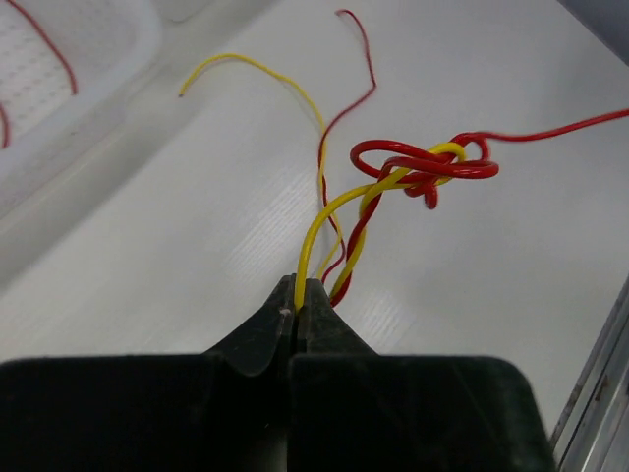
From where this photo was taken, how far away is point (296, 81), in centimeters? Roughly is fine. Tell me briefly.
Depth: 36 cm.
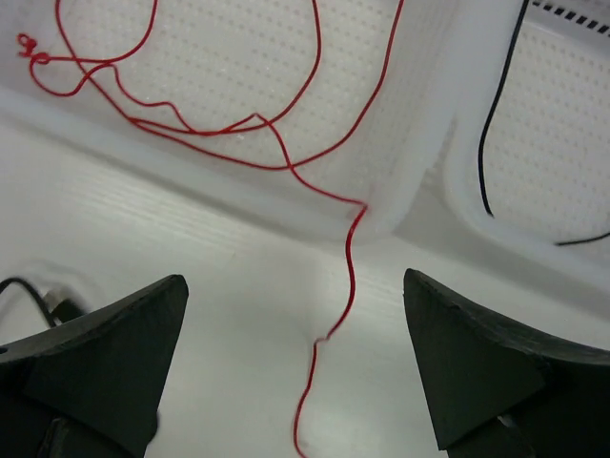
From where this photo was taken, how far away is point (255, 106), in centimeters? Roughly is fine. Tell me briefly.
Depth: 31 cm.
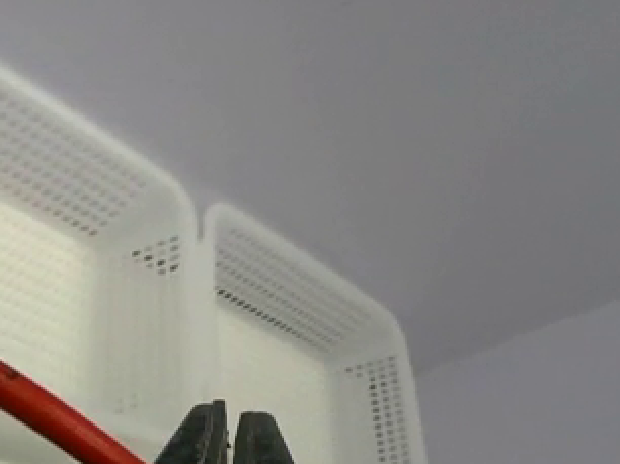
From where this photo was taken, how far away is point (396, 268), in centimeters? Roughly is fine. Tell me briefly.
Depth: 90 cm.
